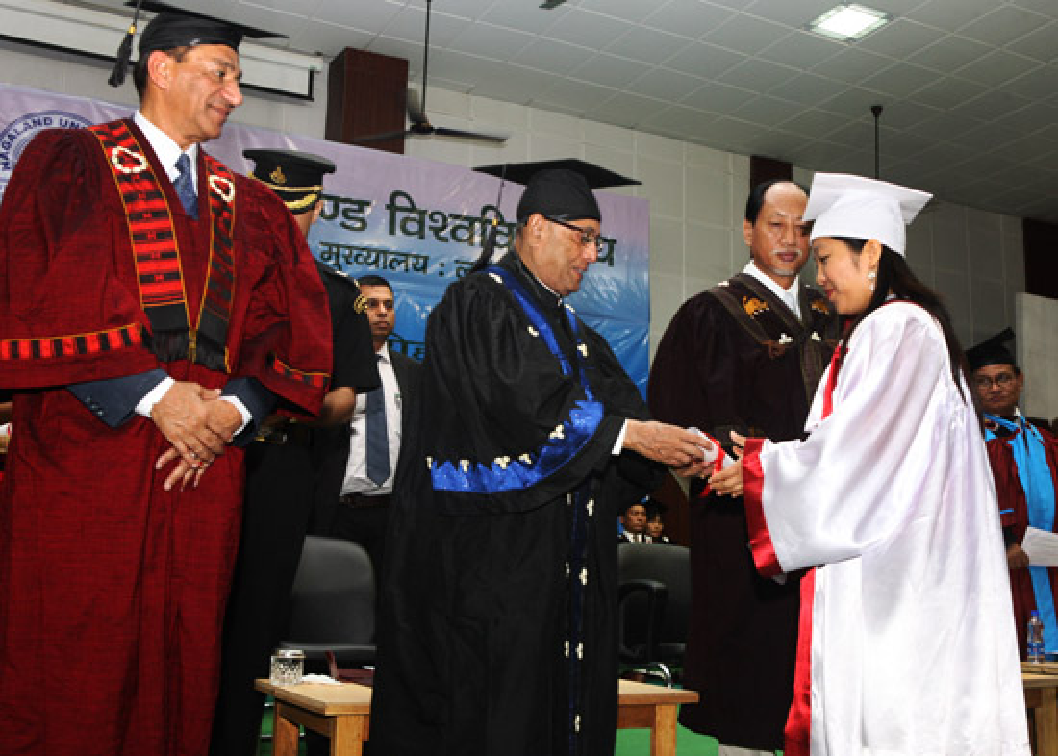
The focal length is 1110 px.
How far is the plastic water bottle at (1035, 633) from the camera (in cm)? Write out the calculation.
Endpoints: (1035, 609), (1035, 662)
Real size ≈ 25.2 cm
Size in pixels = 662 − 609 = 53 px
Depth = focal length × real size ÷ size in pixels = 1110 × 25.2 ÷ 53 = 527.8 cm
